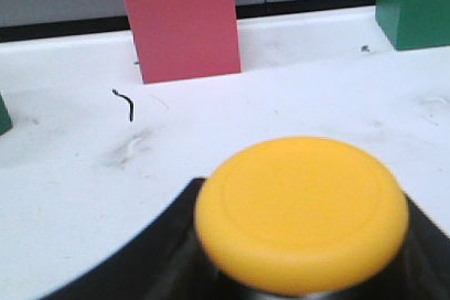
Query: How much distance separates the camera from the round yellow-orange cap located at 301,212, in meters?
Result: About 0.093 meters
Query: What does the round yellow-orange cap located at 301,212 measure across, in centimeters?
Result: About 3.7 centimeters
